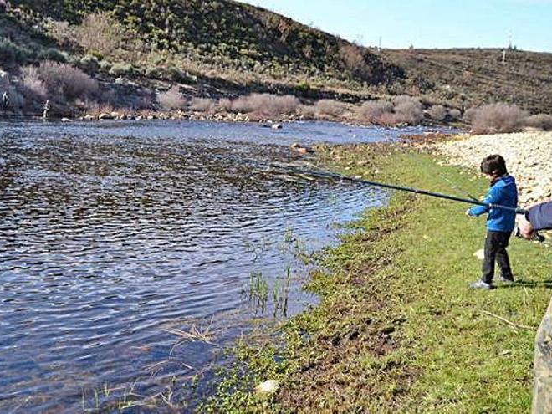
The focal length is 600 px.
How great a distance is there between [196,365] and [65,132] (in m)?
30.4

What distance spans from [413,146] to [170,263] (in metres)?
30.3

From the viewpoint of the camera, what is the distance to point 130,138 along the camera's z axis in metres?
35.5

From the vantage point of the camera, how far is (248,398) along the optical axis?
716 centimetres

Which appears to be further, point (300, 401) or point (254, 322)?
point (254, 322)

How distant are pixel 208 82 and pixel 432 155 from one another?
40346 millimetres

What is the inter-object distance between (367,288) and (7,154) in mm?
19995

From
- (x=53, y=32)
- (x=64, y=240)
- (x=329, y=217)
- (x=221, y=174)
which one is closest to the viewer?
(x=64, y=240)

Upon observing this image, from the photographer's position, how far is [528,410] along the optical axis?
6124 mm

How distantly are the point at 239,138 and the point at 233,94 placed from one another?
91.5 feet

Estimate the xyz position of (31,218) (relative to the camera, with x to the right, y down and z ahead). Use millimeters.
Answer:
(-6408, 306, 15464)

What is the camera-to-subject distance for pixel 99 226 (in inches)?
600

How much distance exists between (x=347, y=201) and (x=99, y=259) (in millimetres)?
10448

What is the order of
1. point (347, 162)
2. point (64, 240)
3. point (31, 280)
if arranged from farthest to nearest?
point (347, 162), point (64, 240), point (31, 280)

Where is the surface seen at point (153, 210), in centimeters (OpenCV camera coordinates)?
(-362, 10, 1756)

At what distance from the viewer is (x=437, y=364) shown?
24.5ft

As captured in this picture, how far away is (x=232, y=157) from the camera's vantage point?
31142 millimetres

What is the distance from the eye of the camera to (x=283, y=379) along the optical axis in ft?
25.0

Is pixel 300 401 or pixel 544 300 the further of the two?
pixel 544 300

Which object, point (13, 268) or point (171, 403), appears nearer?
point (171, 403)

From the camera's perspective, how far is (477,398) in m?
6.49

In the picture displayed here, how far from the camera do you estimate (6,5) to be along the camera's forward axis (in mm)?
75767

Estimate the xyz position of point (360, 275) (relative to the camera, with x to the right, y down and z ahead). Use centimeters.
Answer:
(168, 137, 1204)
